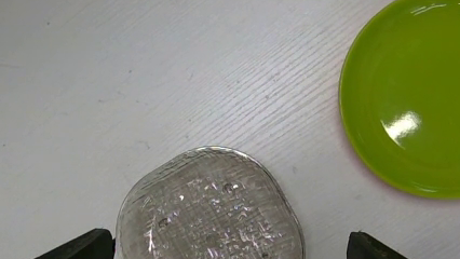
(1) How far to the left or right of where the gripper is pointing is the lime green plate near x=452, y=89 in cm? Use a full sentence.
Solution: I need to move sideways to line up with the lime green plate, and the move is 15.9 cm right.
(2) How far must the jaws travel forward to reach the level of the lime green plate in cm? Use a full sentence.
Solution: The lime green plate lies ahead of the gripper tips, along the gripper axis, by 17.5 cm.
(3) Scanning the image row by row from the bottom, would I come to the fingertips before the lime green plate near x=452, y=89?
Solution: Yes.
